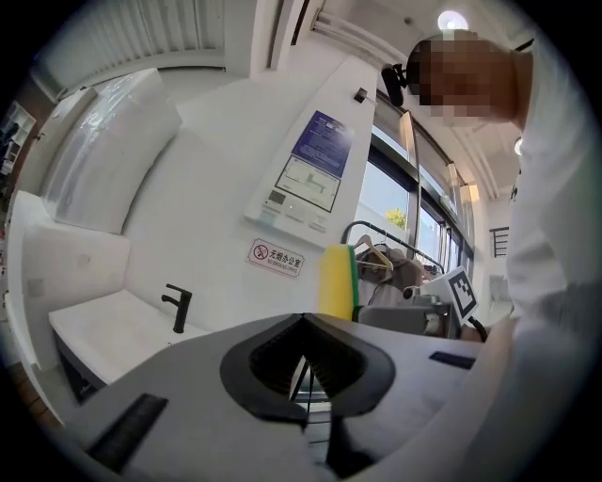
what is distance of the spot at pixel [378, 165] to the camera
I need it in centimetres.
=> 142.3 cm
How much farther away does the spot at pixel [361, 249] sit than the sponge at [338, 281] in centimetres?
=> 63.6 cm
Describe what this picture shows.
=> A fisheye view over a gripper shows a white room with a sink and black faucet, a yellow and green sponge, signs on the wall, clothes on a rack by the windows, and a person in white on the right.
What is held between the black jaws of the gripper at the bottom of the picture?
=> Nothing that can be seen.
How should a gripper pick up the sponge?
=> Close gently on its two opposite sides, since it is soft and squashes easily.
